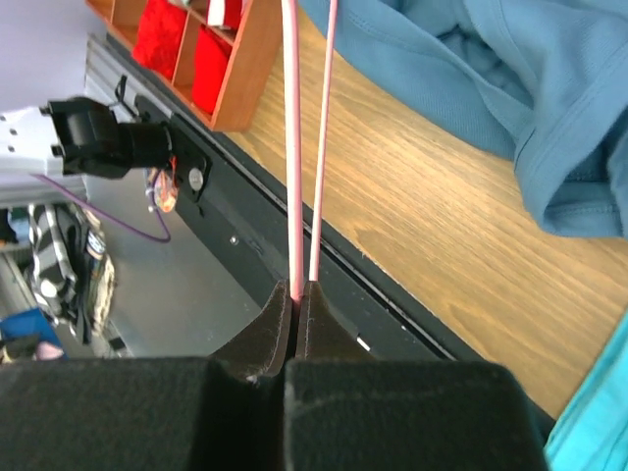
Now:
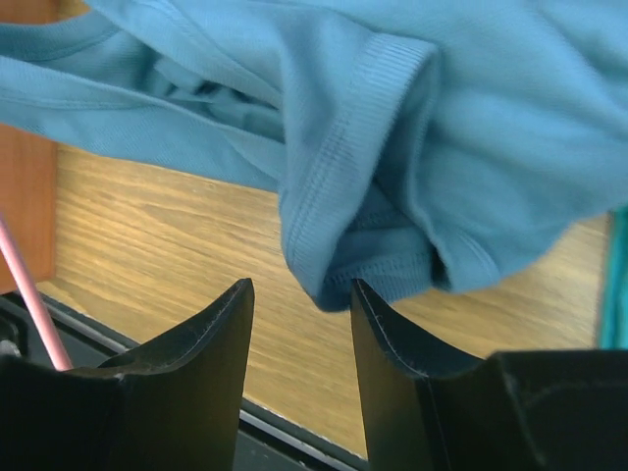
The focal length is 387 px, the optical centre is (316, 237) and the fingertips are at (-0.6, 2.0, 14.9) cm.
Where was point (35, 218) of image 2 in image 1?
[253, 84]
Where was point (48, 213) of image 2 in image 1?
[261, 83]
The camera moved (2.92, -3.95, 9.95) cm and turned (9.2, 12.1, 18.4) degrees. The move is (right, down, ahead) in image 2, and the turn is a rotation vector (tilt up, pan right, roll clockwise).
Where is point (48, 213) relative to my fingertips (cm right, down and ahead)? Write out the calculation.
In image 1: (261, 83)
Lens distortion: small
Corrected for the turn = (261, 83) rotated by (-9.2, -12.1, -18.4) degrees = (142, 181)
Shift in x = 142 − 48 = 94 px
Pixels from centre = 142 − 316 = -174 px
Depth = (focal length × move right − pixels from centre × move ahead) / shift = (387 × 2.92 − (-174) × 9.95) / 94 = (1130.04 − (-1731.3)) / 94 = 2861.34 / 94 = 30.4 cm
Right of the camera ≈ -21.4 cm
Down from the camera ≈ -1.9 cm
Offset = (right, down, depth) − fingertips = (-21.4, -1.9, 30.4) − (-0.6, 2.0, 14.9) = (-20.8, -3.9, 15.5) cm
If I closed now, would that point be between the fingertips? no
